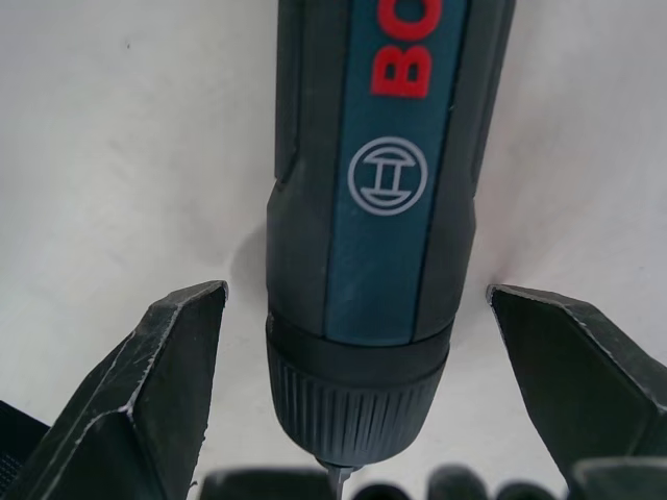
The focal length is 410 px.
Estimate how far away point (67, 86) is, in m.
0.088
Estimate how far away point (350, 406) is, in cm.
8.2
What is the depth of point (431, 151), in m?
0.065
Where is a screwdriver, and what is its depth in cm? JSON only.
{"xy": [388, 83], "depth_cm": 6.0}
